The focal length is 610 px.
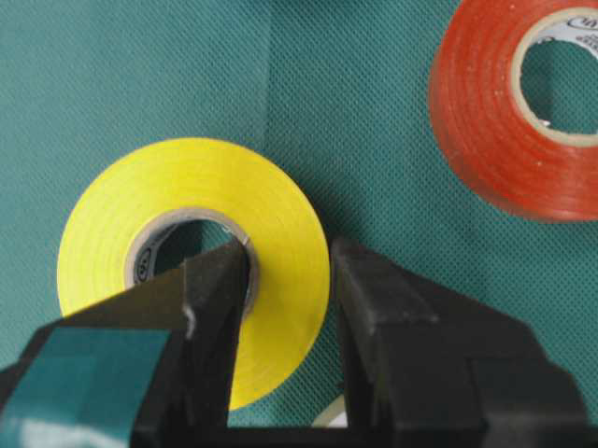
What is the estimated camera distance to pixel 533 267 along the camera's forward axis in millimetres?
174

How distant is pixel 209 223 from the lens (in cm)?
18.1

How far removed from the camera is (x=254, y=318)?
5.83 inches

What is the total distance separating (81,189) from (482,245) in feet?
0.40

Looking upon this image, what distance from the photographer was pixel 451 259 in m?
0.18

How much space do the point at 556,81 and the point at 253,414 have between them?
13.1 centimetres

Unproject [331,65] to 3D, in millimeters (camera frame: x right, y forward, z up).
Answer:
(11, 180, 50)

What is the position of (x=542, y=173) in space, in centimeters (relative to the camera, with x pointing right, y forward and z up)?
(6.4, 15.7, 1.5)

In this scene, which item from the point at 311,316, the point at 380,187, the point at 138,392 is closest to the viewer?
the point at 138,392

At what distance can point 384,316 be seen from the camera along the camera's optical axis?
0.311ft

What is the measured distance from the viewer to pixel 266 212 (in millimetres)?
148

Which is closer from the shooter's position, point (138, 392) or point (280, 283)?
point (138, 392)

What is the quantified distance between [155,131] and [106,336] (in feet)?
0.36

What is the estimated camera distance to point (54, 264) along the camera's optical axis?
183mm

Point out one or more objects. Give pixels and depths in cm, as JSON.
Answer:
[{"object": "yellow roll", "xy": [189, 175], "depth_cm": 14.9}]

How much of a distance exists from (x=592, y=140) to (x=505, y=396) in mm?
102

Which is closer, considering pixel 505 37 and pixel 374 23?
pixel 505 37

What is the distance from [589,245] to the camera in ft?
0.57
